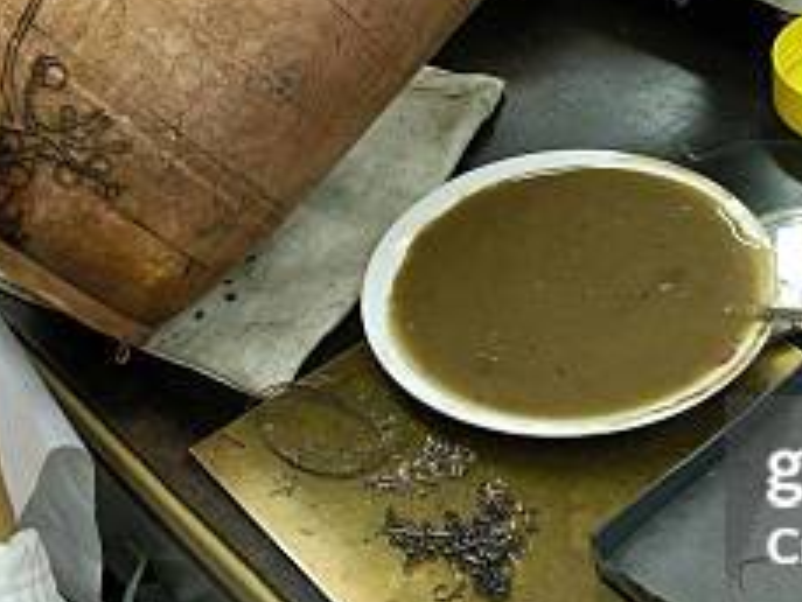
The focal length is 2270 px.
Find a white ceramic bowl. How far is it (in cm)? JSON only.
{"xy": [527, 421], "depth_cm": 70.6}
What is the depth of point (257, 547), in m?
0.703
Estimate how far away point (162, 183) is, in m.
0.697
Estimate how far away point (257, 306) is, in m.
0.765
